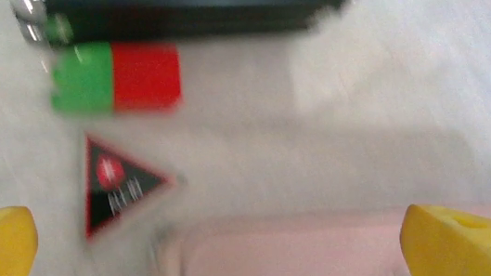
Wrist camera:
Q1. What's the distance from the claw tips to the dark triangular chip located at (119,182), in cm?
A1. 12.8 cm

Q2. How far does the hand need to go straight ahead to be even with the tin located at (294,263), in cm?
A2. 3.0 cm

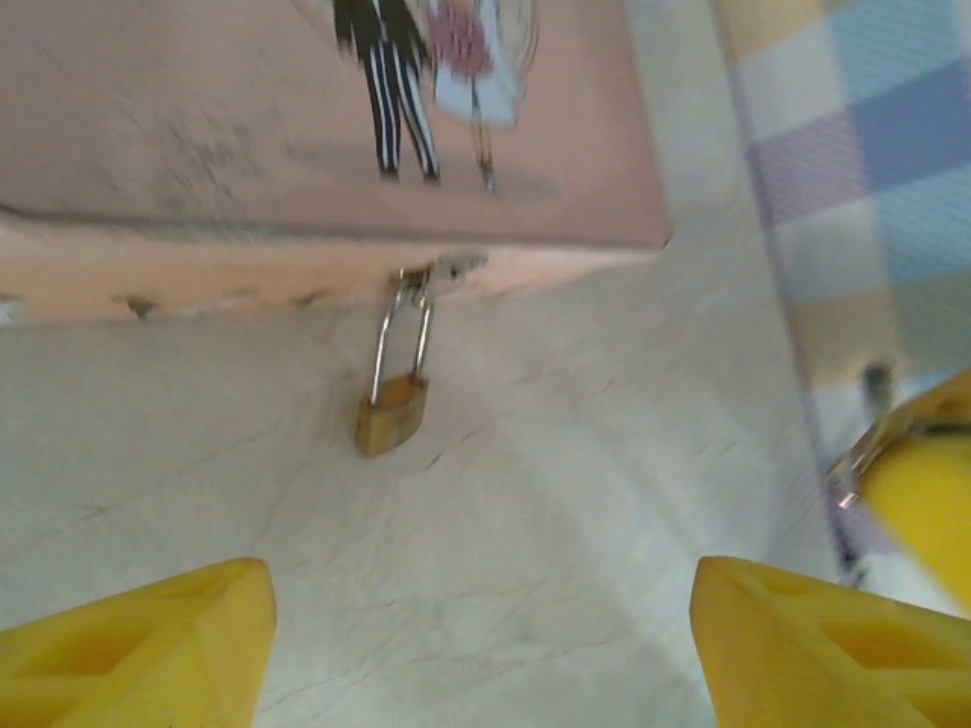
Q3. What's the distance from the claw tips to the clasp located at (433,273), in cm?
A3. 11.8 cm

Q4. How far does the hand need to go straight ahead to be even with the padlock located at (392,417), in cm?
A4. 12.6 cm

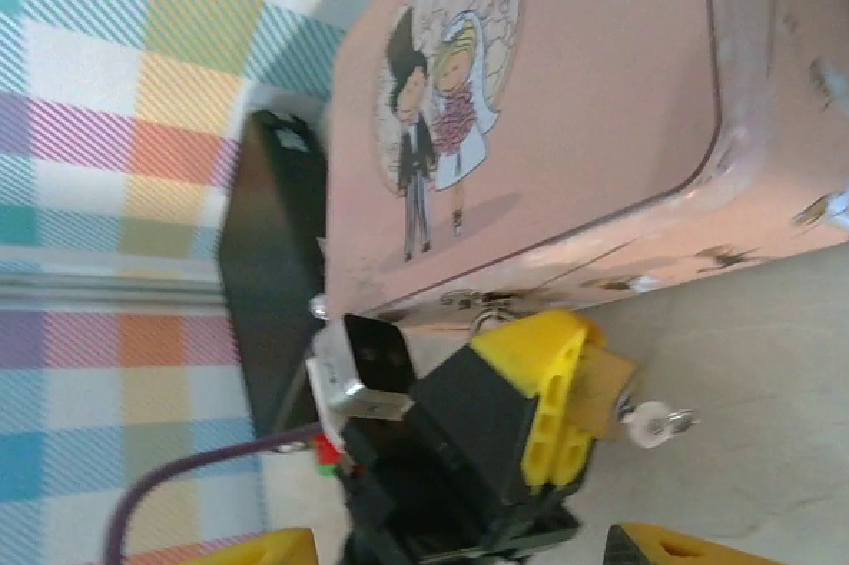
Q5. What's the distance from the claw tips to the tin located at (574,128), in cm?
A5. 13.4 cm

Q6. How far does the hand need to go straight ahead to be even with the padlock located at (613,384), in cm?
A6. 9.8 cm

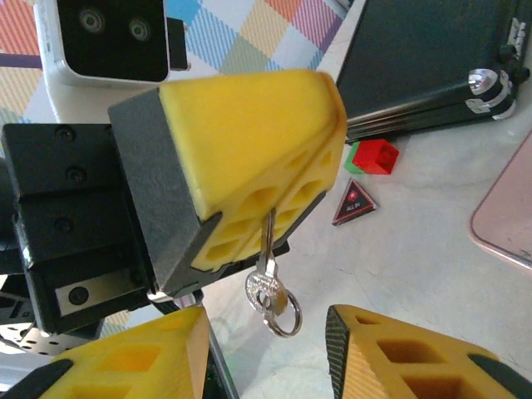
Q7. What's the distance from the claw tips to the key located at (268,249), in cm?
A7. 2.1 cm

